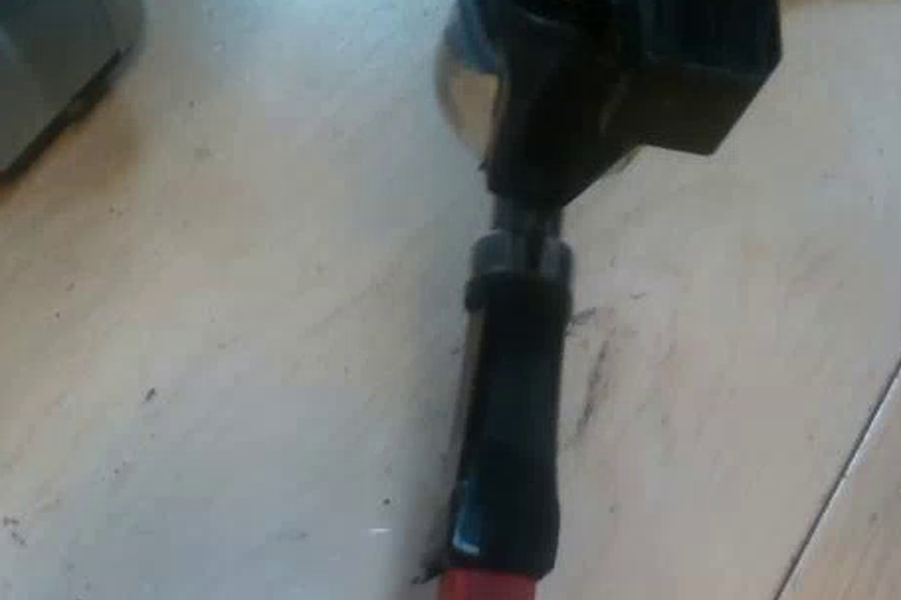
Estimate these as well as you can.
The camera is 12 in above the table.
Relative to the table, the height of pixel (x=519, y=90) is 5 in.
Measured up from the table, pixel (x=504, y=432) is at 3 in.
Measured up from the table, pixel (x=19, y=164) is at 0 in.
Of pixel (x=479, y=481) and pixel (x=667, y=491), pixel (x=667, y=491) is lower.
